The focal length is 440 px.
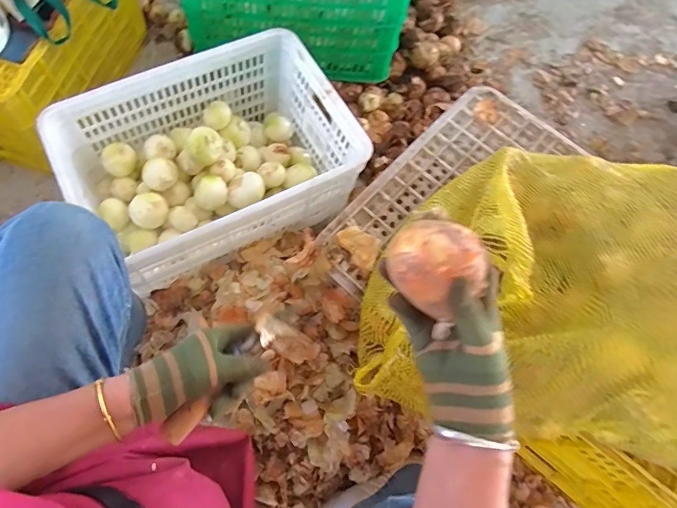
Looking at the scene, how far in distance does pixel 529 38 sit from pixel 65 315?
135.0cm

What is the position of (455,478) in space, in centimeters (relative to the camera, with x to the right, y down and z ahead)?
(8.7, 17.3, 36.1)

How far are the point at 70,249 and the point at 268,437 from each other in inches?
18.89

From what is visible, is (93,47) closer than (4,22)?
No

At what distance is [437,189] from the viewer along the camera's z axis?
77.4 cm

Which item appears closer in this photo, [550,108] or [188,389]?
[188,389]

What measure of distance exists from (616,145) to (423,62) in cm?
52.7

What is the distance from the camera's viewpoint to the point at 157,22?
106.9 cm

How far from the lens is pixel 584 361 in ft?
1.875

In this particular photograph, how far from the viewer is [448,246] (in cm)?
36.4

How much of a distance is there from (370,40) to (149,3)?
1.924 ft

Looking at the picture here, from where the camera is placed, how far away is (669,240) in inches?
23.74

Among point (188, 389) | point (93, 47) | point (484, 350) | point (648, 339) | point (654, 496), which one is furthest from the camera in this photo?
point (93, 47)

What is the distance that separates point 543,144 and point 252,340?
0.657 metres

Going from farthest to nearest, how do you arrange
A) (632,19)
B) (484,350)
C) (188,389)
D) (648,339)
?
(632,19) → (648,339) → (188,389) → (484,350)

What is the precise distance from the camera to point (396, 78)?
3.620 feet

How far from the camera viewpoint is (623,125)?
121.6cm

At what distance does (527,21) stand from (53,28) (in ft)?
4.027

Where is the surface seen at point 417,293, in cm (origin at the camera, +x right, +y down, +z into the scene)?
(6.3, 3.3, 38.1)

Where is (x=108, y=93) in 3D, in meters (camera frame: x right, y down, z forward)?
(-0.420, -0.292, 0.735)

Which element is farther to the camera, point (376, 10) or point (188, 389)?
point (376, 10)

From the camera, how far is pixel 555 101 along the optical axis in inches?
47.77

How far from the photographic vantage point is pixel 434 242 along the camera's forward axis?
36.6 cm
